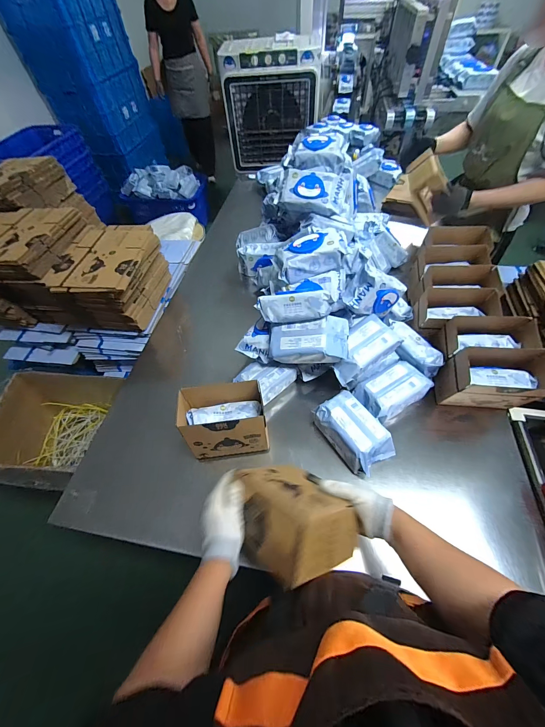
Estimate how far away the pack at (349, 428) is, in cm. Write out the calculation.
Opposite edges: (328, 400), (378, 462)
Real span ~ 20.0 cm
Apparent span = sqrt((378 - 328)**2 + (462 - 400)**2) = 80 px
Focal length ~ 280 px
Depth = focal length * real span / apparent span = 280 * 20.0 / 80 = 70.0 cm
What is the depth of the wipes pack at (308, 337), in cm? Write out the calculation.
Opposite edges: (269, 342), (347, 339)
Real span ~ 20.2 cm
Apparent span = sqrt((347 - 269)**2 + (342 - 339)**2) = 78 px
Depth = focal length * real span / apparent span = 280 * 20.2 / 78 = 72.5 cm
